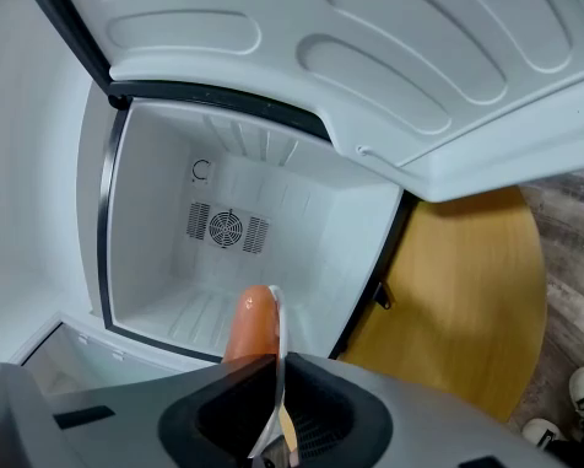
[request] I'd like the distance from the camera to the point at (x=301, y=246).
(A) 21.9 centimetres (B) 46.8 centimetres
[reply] B
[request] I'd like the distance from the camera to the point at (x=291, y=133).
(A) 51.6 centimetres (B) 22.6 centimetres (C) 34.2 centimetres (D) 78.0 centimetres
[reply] B
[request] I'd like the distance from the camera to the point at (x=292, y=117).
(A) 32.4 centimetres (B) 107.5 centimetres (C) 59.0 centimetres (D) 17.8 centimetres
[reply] D
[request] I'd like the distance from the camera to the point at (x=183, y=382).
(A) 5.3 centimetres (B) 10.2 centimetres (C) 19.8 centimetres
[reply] A
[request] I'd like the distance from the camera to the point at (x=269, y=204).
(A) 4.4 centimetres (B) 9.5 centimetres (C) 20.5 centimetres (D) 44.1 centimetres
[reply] D
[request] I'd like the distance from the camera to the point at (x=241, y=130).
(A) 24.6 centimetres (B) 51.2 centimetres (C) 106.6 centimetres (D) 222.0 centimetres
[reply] A
